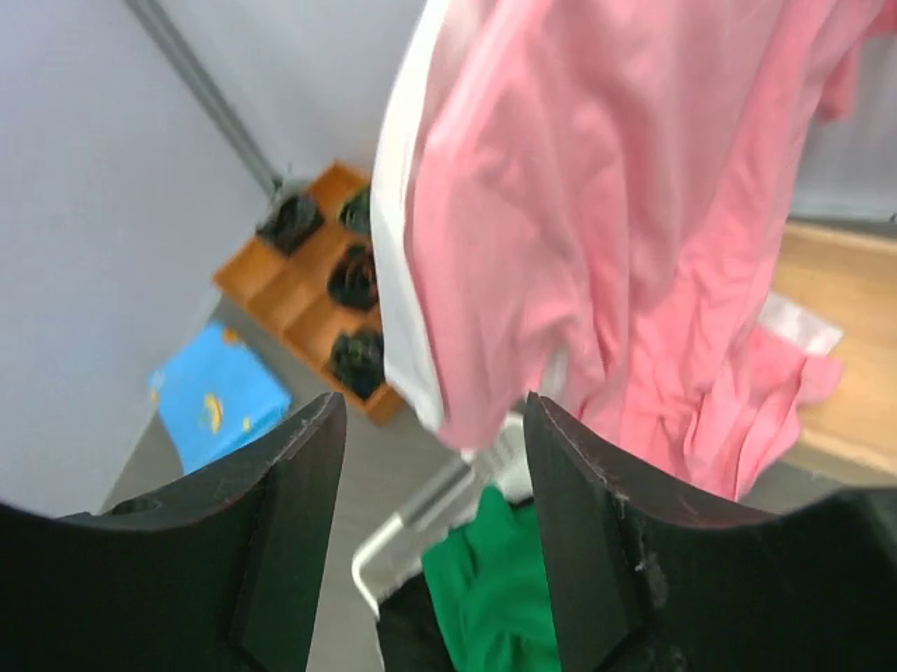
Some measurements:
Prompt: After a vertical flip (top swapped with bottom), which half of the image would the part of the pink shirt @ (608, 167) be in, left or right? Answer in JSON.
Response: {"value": "right"}

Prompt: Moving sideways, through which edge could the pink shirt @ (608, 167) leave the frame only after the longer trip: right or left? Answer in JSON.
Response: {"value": "left"}

